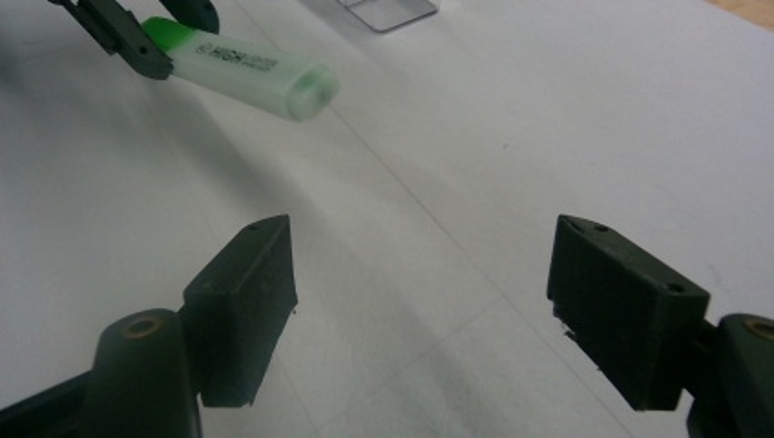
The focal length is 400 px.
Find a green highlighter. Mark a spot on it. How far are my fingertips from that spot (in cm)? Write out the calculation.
Where the fingertips would meet: at (417, 241), depth ≈ 11.2 cm
Green highlighter: at (278, 81), depth ≈ 14.6 cm
Forward = object depth - fingertip depth = 14.6 - 11.2 = 3.4 cm
Right of the fingertips ≈ -4.9 cm
Down from the fingertips ≈ -5.7 cm
Straight-line distance = √(forward² + right² + down²) = √(3.4² + (-4.9)² + (-5.7)²) = 8.2 cm
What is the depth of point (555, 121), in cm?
23.3
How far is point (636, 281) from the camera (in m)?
0.072
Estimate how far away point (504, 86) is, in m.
0.250
